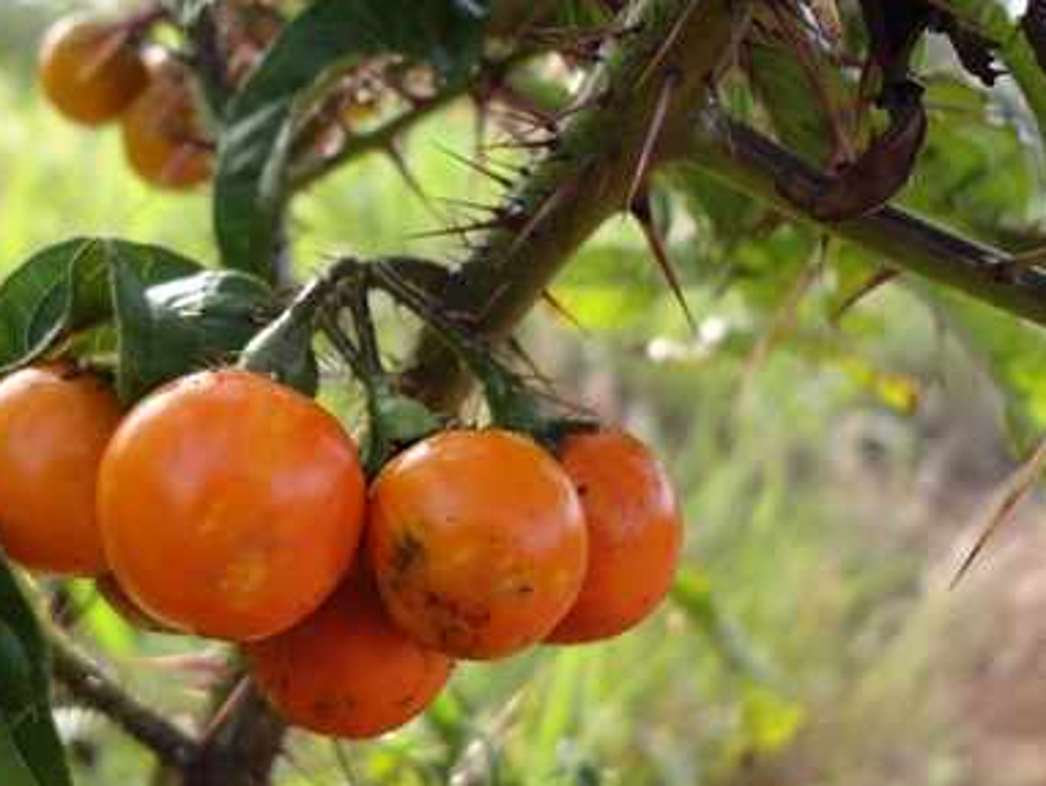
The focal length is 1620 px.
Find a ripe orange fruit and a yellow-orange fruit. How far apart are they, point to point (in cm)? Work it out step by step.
Ripe orange fruit: pixel (228, 505), depth ≈ 10.7 cm
Yellow-orange fruit: pixel (475, 543), depth ≈ 11.0 cm
Difference across the image ≈ 1.7 cm
Depth difference = 11.0 - 10.7 = 0.3 cm
Distance = √(difference across the image² + depth difference²) = √(1.7² + 0.3²) = 1.7 cm
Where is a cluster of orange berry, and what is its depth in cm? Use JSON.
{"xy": [319, 532], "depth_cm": 11.2}
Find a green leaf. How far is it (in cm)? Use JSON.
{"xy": [6, 688], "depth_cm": 12.3}
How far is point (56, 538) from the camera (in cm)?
12.3
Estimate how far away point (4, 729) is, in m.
0.123
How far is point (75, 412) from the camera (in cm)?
12.2
